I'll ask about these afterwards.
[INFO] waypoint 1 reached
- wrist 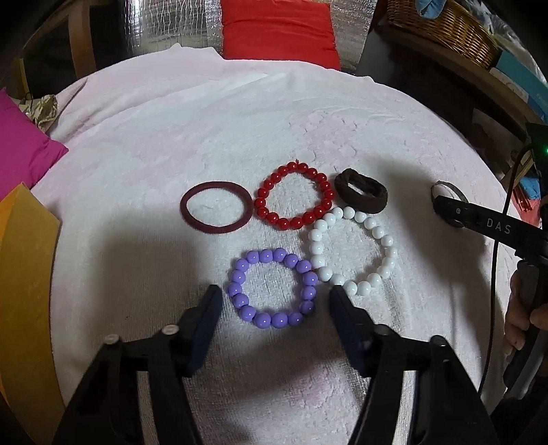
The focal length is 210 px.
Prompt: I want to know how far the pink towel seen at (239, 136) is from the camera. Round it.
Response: Approximately 20 centimetres

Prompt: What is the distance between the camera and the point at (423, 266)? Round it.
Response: Approximately 14 centimetres

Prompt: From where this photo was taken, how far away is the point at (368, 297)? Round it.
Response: Approximately 12 centimetres

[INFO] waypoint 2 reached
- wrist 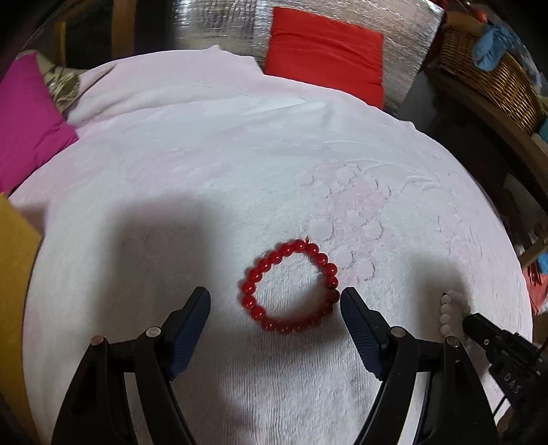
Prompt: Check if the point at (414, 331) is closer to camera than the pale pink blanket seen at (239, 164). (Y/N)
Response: Y

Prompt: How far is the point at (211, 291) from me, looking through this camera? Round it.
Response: Approximately 12 centimetres

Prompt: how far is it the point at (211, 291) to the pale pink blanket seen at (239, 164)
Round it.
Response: Approximately 12 centimetres

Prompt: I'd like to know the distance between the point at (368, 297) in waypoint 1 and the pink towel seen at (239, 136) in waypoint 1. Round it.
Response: Approximately 18 centimetres

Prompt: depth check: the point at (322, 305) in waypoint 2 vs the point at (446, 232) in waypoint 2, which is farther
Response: The point at (446, 232) in waypoint 2

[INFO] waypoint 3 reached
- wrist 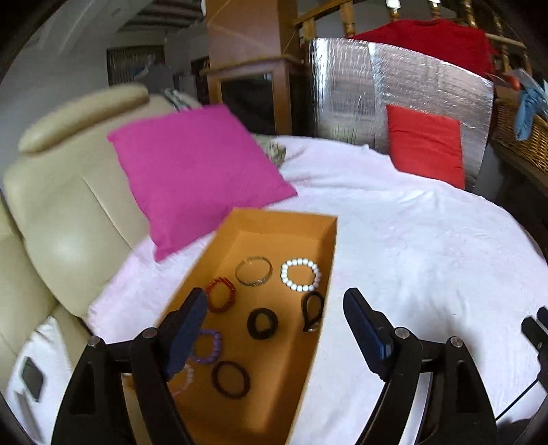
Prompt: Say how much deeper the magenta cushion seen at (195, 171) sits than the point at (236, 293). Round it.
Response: Approximately 10 centimetres

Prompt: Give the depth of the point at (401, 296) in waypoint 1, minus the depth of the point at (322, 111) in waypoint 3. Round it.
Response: -82 centimetres

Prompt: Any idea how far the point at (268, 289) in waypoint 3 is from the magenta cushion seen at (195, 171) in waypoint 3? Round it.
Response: Approximately 29 centimetres

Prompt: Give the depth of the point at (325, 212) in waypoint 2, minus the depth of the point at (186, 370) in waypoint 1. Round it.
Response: 11 centimetres

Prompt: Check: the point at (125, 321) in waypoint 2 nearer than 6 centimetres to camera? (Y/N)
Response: N

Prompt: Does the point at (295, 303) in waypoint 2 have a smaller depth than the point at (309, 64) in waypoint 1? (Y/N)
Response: Y

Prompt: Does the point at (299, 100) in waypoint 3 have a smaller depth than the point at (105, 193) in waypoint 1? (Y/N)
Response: N

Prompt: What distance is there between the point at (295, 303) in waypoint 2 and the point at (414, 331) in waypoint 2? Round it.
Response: Approximately 10 centimetres

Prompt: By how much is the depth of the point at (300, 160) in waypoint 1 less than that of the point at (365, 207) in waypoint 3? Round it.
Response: 31 centimetres

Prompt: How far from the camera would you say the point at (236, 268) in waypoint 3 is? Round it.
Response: Approximately 36 centimetres

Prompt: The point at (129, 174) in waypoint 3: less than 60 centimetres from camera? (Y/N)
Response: Y

